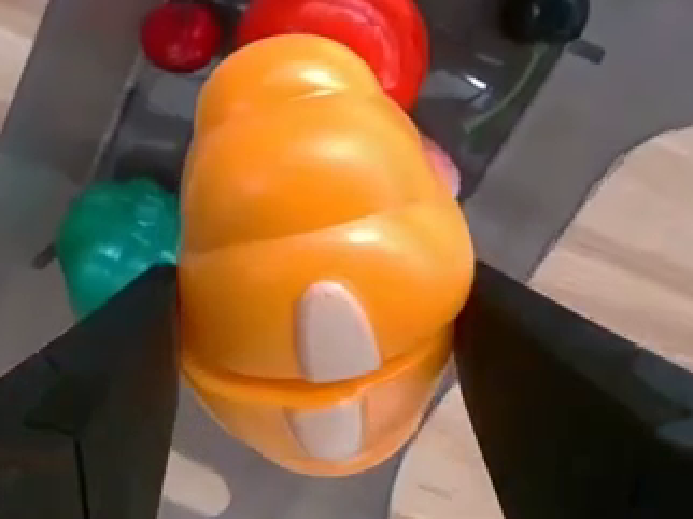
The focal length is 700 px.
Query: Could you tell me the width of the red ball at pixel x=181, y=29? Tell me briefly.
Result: 24 millimetres wide.
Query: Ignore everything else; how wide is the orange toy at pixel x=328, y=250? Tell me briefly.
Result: I'd put it at 40 millimetres.
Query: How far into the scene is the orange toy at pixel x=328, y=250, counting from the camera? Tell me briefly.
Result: Around 87 millimetres.
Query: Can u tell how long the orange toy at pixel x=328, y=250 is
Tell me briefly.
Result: Around 62 millimetres, longest side.
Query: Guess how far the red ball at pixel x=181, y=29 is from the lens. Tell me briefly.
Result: Roughly 211 millimetres from the viewpoint.
